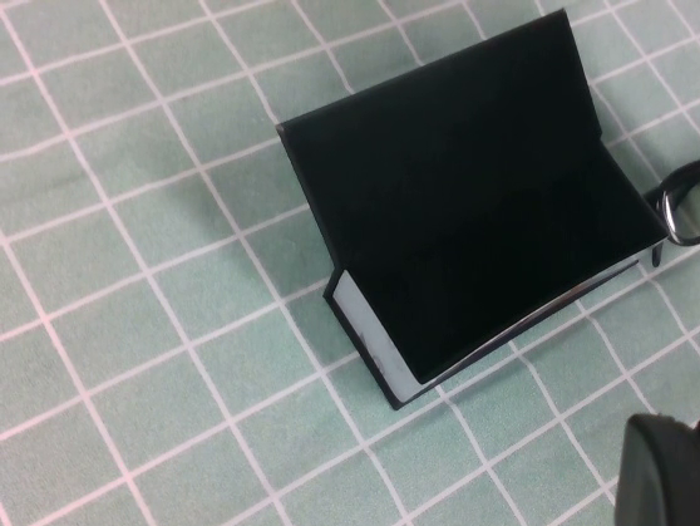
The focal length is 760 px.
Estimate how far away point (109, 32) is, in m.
0.389
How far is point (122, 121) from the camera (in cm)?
37.4
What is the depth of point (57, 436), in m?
0.317
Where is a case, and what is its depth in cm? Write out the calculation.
Pixel: (477, 226)
Edge pixels: (406, 73), (524, 325)
Apparent size = sqrt((524 - 406)^2 + (325 - 73)^2) = 278 px
Physical size: about 12.5 cm
Distance from the camera = focal length * physical size / apparent size = 760 * 12.5 / 278 = 34.2 cm
